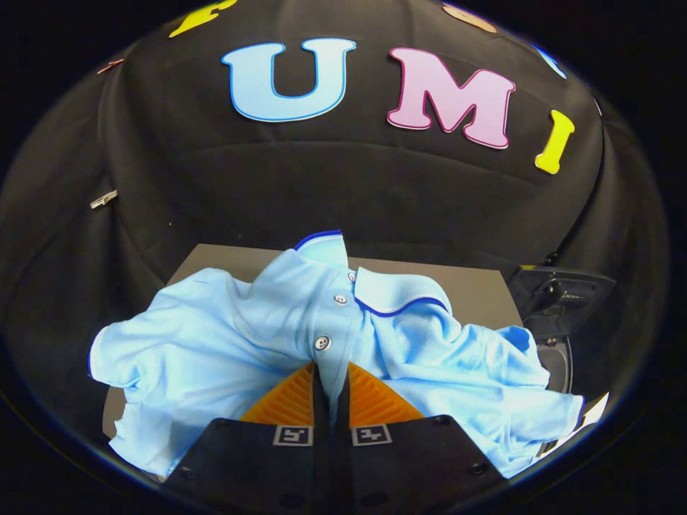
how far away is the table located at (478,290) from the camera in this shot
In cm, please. ~21.7 centimetres
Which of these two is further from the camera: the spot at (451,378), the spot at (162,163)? the spot at (162,163)
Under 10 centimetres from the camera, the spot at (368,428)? yes
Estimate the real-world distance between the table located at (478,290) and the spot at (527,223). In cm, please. ~79.8 centimetres
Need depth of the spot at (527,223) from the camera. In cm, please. ~69.8 centimetres
